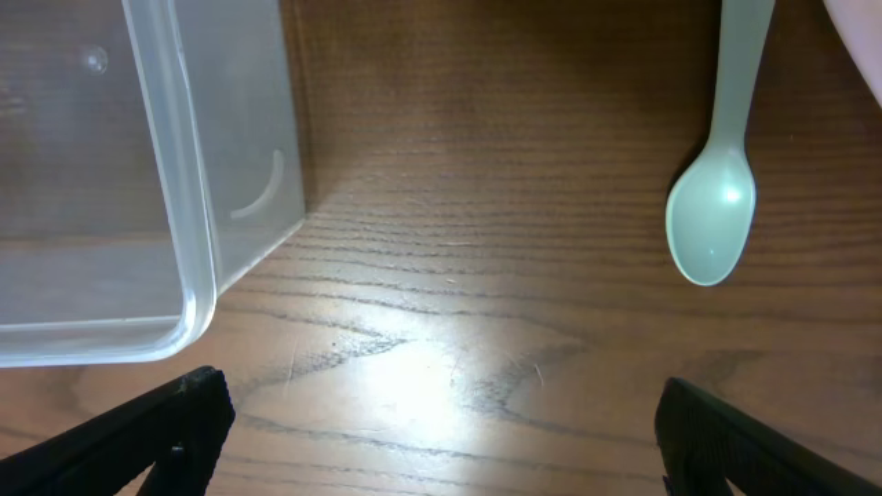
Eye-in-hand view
horizontal and vertical end effector correction for the mint green spoon at [713, 219] = 11.1 centimetres to the right; 0.7 centimetres up
end effector to the mint green spoon at [713, 219] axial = 9.6 centimetres
